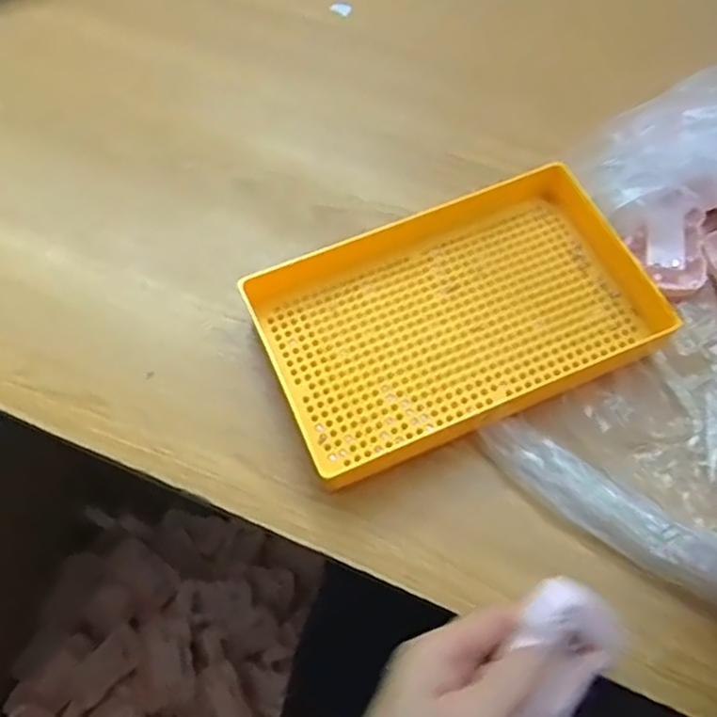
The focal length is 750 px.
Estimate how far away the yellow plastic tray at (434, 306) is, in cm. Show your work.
Endpoints: (280, 387), (623, 242)
Real size ≈ 24.8 cm
Size in pixels = √((623 - 280)² + (387 - 242)²) = 372 px
Depth = focal length × real size / size in pixels = 750 × 24.8 / 372 = 50.0 cm
